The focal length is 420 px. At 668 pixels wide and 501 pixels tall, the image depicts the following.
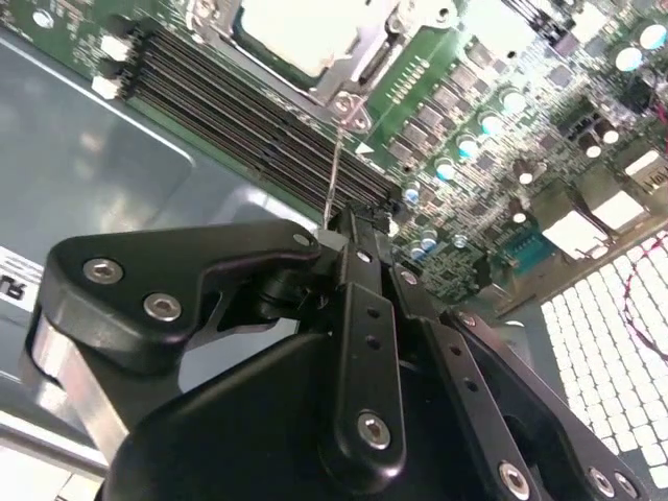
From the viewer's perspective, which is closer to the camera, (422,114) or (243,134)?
(422,114)

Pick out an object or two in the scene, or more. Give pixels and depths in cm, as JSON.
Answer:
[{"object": "thin silvery frame-shaped cpu cover", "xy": [354, 71], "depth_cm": 17.5}]

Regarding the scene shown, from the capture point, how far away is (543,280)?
8.00 inches

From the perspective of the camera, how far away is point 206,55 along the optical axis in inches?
7.31

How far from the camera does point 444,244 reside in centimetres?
23.1

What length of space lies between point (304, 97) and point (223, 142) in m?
0.051

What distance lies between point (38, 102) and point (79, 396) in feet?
0.556

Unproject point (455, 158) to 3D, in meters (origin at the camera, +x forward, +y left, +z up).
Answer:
(0.197, -0.059, 0.043)

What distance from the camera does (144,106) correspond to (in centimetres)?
20.5

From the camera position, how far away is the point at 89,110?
19.5cm

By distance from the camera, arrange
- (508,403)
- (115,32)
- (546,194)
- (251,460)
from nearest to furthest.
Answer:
(251,460) → (508,403) → (115,32) → (546,194)

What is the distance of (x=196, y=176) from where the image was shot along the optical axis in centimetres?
20.8

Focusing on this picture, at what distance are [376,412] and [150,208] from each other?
152mm

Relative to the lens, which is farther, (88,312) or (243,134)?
(243,134)

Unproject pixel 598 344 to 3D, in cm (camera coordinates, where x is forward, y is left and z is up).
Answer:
(16.2, -10.5, -3.8)

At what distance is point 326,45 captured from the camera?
168 millimetres

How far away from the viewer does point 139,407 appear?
0.063 meters

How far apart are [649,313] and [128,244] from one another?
17.4 cm
